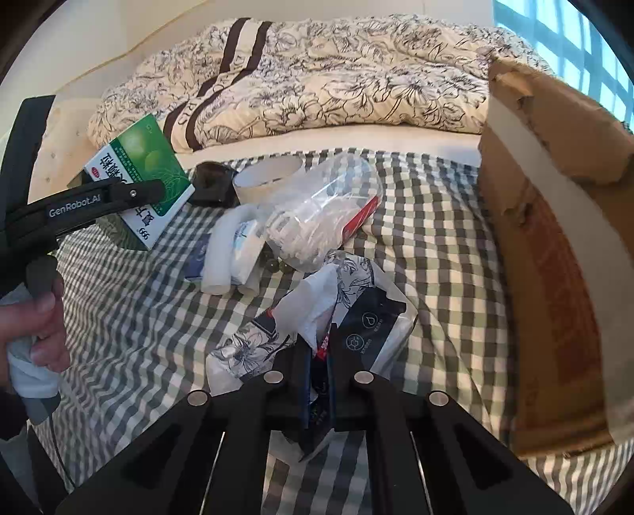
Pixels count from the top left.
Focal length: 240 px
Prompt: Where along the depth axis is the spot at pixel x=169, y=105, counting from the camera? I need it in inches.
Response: 19.1

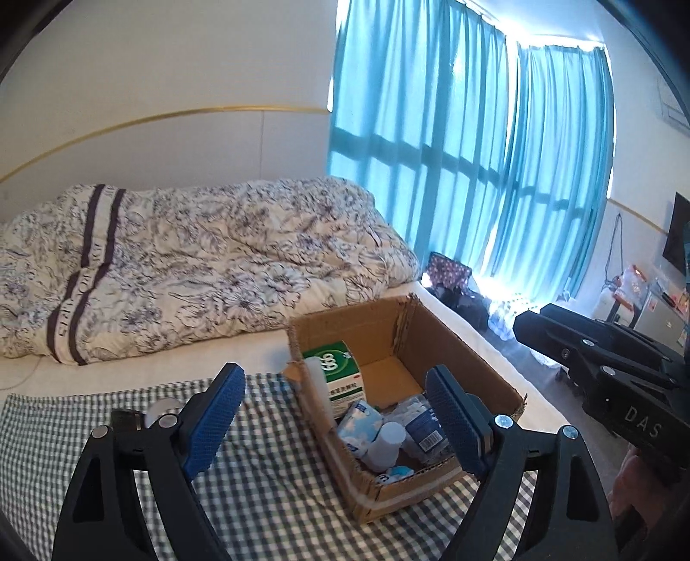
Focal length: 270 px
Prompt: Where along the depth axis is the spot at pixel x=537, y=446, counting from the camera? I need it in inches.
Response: 2.2

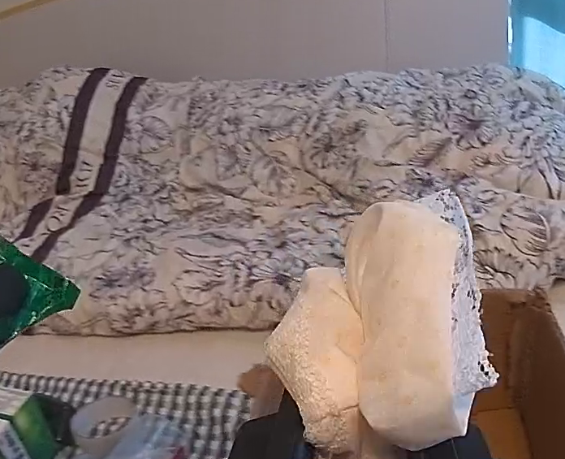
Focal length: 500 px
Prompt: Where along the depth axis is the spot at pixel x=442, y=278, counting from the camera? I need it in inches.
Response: 3.7

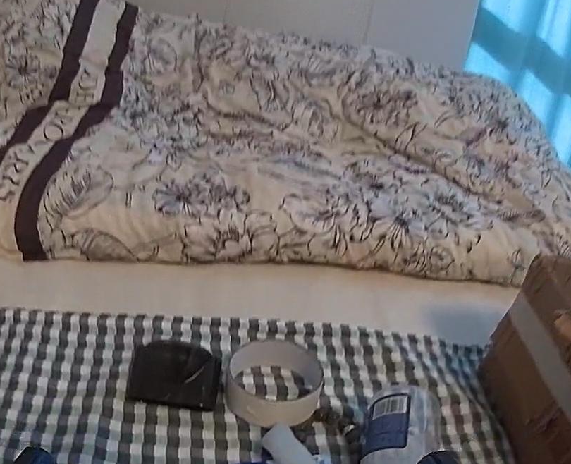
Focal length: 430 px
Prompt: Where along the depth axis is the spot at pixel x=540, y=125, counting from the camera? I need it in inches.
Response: 34.9

